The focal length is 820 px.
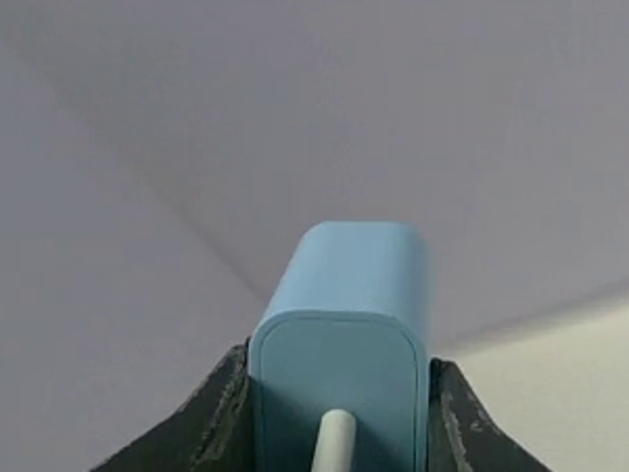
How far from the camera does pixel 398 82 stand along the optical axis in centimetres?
51.2

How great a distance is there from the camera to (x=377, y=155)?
1.822ft

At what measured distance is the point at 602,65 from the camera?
0.48m

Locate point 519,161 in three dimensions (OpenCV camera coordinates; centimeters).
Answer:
(13.7, -4.9, 53.9)

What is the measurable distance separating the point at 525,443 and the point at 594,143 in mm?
232

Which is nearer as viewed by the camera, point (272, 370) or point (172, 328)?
point (272, 370)

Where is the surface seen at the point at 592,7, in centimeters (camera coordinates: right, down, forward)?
(15.8, -13.0, 45.8)

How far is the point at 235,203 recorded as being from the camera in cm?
60.4

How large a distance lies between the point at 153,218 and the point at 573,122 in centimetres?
29.4

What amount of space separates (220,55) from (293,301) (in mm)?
415

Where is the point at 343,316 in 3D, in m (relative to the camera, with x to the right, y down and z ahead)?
(0.005, 0.012, 0.122)

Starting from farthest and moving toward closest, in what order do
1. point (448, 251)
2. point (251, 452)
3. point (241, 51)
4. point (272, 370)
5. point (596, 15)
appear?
1. point (448, 251)
2. point (241, 51)
3. point (596, 15)
4. point (272, 370)
5. point (251, 452)

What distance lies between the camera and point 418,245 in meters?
0.15

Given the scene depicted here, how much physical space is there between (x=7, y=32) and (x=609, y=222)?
41.4 centimetres

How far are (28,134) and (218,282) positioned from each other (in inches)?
7.08

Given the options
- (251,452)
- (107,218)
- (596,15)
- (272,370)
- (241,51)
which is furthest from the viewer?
(107,218)

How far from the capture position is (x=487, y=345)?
2.210 ft

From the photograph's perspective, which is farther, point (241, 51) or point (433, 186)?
point (433, 186)

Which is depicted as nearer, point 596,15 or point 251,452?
point 251,452

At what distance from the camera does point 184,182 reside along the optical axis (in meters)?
0.60

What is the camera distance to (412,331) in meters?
0.12

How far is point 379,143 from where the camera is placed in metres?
0.55

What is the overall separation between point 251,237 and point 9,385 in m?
0.23
